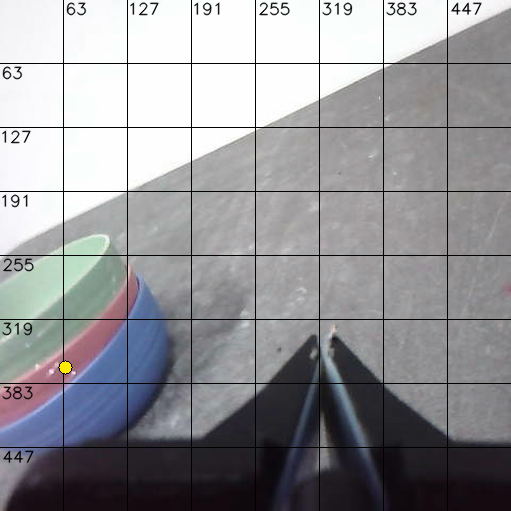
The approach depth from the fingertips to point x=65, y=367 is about 12.7cm.
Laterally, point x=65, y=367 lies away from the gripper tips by 15.2cm left.
